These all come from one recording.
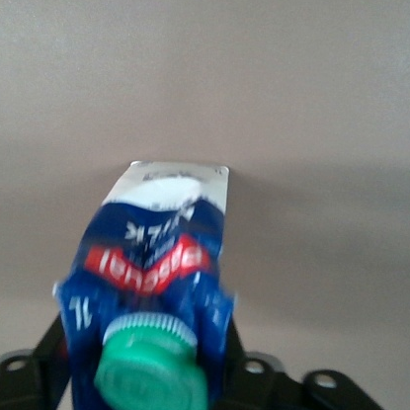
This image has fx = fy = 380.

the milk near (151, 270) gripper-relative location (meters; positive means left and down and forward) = 0.00, -0.04, -0.03
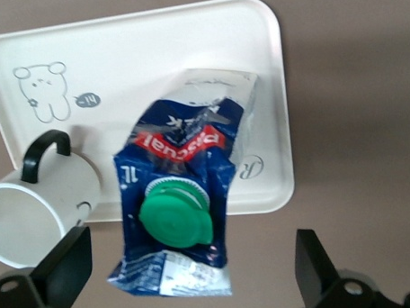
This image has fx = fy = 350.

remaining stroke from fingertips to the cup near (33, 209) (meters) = 0.20
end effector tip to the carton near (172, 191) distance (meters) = 0.03
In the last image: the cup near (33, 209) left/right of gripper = left
